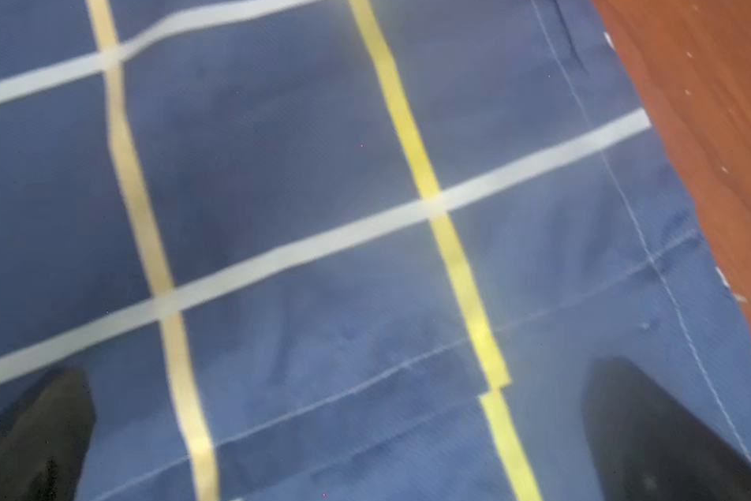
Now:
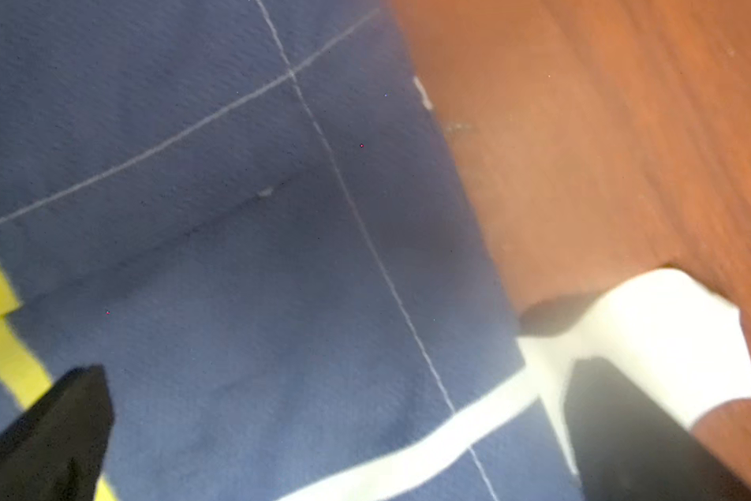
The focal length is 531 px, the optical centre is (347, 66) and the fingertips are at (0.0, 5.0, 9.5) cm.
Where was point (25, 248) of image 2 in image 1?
[516, 346]
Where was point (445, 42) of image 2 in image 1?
[727, 250]
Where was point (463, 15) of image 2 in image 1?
[736, 236]
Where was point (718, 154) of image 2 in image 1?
out of view
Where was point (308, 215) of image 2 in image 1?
[667, 344]
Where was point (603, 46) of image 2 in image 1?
out of view
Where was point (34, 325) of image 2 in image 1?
[516, 398]
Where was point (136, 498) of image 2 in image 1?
out of view
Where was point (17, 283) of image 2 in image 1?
[510, 368]
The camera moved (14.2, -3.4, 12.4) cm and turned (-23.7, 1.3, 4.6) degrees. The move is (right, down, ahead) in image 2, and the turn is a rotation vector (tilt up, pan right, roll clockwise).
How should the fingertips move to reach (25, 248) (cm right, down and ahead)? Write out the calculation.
Match in image 1: (516, 346)
Lens distortion: small
Without the rotation = (516, 346) rotated by (23.7, -1.3, -4.6) degrees = (496, 92)
Disparity in x = 496 − 25 = 471 px
Pixels from centre = 496 − 347 = 149 px
Depth = (focal length × move right − pixels from centre × move ahead) / disparity = (531 × 14.2 − 149 × 12.4) / 471 = (7540.2 − 1847.6) / 471 = 5692.6 / 471 = 12.1 cm
Right of the camera ≈ -7.4 cm
Down from the camera ≈ 3.9 cm
From the fingertips = (right, down, depth) − fingertips = (-7.4, 3.9, 12.1) − (0.0, 5.0, 9.5) = (-7.4, -1.1, 2.6) cm
Between the fingers? no
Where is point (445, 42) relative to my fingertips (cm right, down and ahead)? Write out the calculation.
Match in image 1: (727, 250)
Lens distortion: small
Without the rotation = (727, 250) rotated by (23.7, -1.3, -4.6) degrees = (698, -6)
Disparity in x = 698 − 445 = 253 px
Pixels from centre = 698 − 347 = 351 px
Depth = (focal length × move right − pixels from centre × move ahead) / disparity = (531 × 14.2 − 351 × 12.4) / 253 = (7540.2 − 4352.4) / 253 = 3187.8 / 253 = 12.6 cm
Right of the camera = (x − centre x) × depth / focal length = (445 − 347) × 12.6 / 531 = 2.3 cm
Down from the camera = (y − centre y) × depth / focal length = (42 − 66) × 12.6 / 531 = -0.6 cm
From the fingertips = (right, down, depth) − fingertips = (2.3, -0.6, 12.6) − (0.0, 5.0, 9.5) = (2.3, -5.6, 3.1) cm
Between the fingers? no
